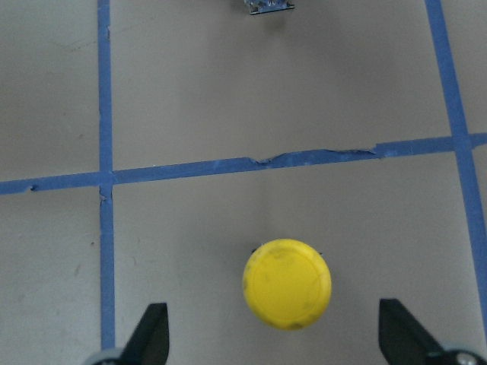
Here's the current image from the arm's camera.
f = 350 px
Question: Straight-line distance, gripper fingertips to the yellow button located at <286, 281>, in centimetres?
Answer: That's about 2.0 cm.

